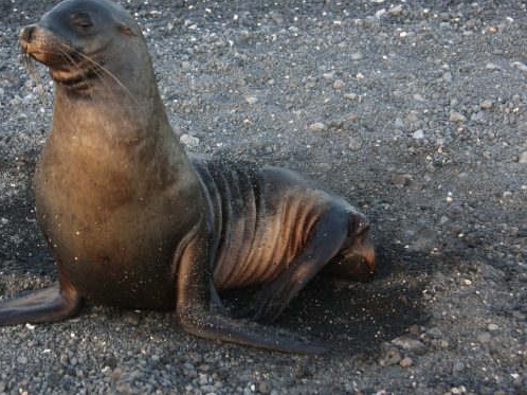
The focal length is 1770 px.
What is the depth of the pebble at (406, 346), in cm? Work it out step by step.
Edges: (392, 339), (426, 350)
Real span ≈ 16.0 cm
Span in the image = sqrt((426 - 392)^2 + (350 - 339)^2) = 36 px
Distance = focal length * real span / span in the image = 1770 * 16.0 / 36 = 786.7 cm
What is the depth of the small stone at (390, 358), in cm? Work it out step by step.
Edges: (380, 358), (402, 358)
Real span ≈ 10.0 cm
Span in the image = 402 - 380 = 22 px
Distance = focal length * real span / span in the image = 1770 * 10.0 / 22 = 804.5 cm
